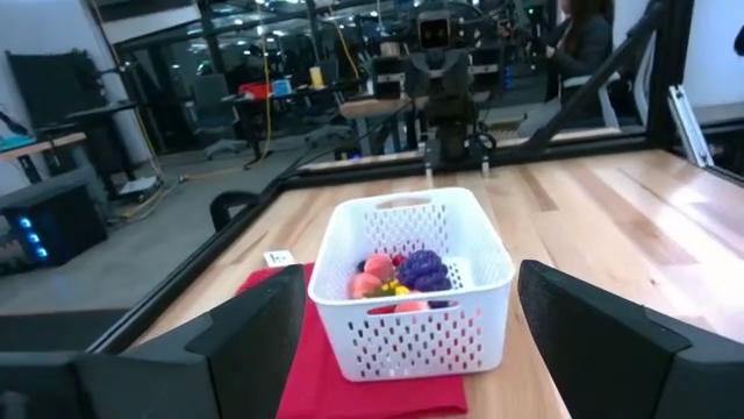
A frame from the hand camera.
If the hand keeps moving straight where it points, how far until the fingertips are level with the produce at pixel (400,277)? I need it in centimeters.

Around 24.0 centimeters

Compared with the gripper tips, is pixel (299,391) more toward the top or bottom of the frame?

Bottom

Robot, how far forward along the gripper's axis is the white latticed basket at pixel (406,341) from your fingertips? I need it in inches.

Around 5.3 inches

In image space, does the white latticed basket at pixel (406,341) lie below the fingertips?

Yes

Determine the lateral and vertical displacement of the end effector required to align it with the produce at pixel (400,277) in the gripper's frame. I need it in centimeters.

1.4 centimeters to the right and 13.6 centimeters down

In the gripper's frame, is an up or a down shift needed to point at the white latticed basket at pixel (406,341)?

Down

